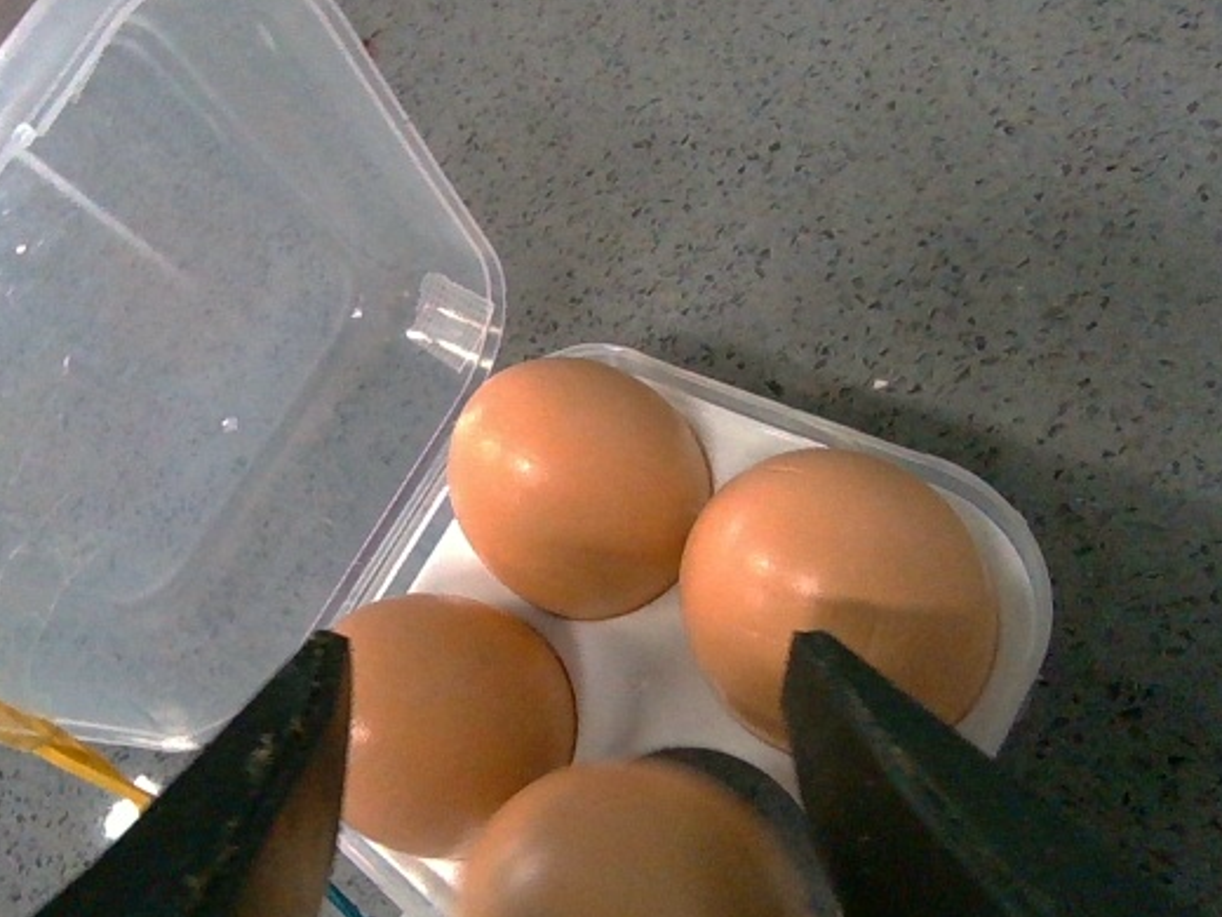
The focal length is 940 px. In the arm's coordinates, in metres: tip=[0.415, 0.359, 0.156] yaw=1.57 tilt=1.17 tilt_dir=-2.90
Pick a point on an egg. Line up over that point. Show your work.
Egg: pixel (635, 882)
Going straight down, the gripper lands at: (694, 763)
Gap right in the image ≈ 0.007 m (measured parallel to the ground, though from here the point appears left of the landing spot)
Gap up in the image ≈ -0.023 m
Image right, in the arm's axes = (cos(yaw), sin(yaw)) = (cos(1.57), sin(1.57)) = (0.001, 1.000)
Image up, in the arm's axes = (-sin(yaw), cos(yaw)) = (-1.000, 0.001)
Move = gap right × image right + gap up × image up = 0.007 × (0.001, 1.000) + (-0.023) × (-1.000, 0.001) = (0.023, 0.007) m
New position = tip + move = (0.415, 0.359) + (0.023, 0.007) = (0.438, 0.366) m
Length of the move = √(0.023² + 0.007²) = 0.024 m
Lined up before moving (within 0.02 m)? 0.024 ≥ 0.02, so no
